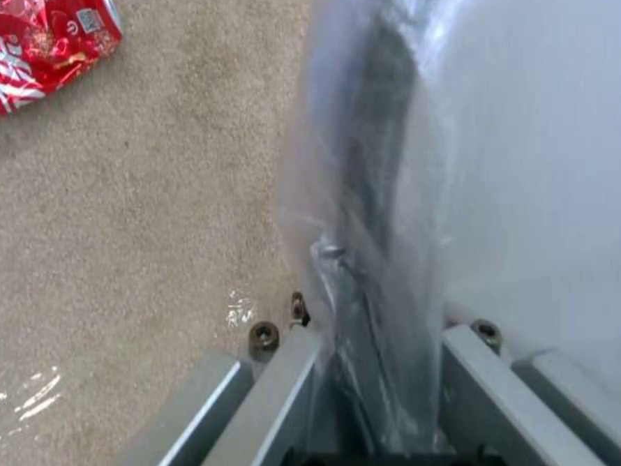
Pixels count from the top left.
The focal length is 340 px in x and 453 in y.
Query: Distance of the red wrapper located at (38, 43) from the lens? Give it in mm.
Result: 287mm, roughly.
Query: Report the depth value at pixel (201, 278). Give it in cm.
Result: Approximately 36.9cm.
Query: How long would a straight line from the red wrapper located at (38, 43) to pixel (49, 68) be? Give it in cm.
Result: That's roughly 1.6cm.
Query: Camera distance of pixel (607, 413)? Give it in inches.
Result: Around 2.6in.
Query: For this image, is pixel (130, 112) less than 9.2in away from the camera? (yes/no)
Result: No.
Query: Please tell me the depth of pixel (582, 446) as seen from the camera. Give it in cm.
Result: That's 6.2cm.
